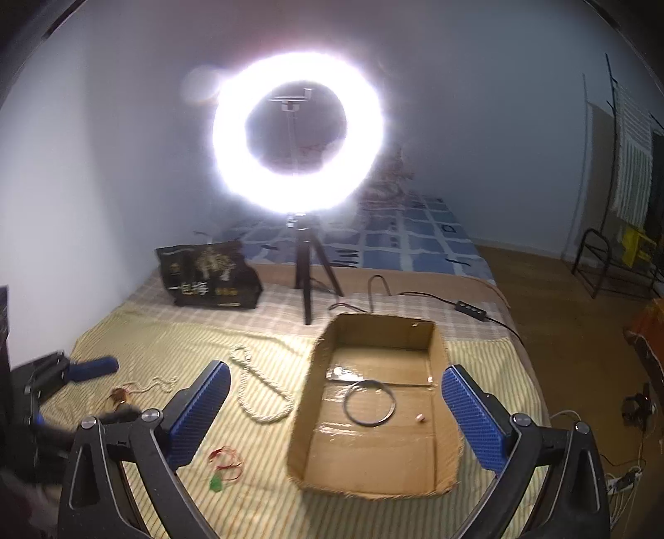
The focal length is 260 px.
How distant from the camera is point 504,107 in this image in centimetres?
104.1

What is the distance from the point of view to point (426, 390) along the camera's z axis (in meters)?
0.334

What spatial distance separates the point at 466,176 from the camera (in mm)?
1387

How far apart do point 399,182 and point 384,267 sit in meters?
0.593

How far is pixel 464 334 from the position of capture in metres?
0.431

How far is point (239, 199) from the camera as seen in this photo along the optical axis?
1110 mm

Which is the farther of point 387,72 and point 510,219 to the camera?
point 510,219

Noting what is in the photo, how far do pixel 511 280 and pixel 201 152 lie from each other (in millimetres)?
1654

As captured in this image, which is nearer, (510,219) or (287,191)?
(287,191)

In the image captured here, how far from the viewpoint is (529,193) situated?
4.273ft

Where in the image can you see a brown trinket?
[120,396]

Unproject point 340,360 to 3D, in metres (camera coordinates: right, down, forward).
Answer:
(0.010, 0.113, 0.393)

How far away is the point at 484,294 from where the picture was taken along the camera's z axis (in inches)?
21.29

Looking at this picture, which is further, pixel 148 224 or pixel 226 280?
pixel 148 224

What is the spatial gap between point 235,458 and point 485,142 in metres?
1.865

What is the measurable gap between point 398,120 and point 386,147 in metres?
0.528

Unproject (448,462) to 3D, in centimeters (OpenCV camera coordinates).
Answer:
(12.5, 18.9, 20.8)

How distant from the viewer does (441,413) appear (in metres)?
0.277
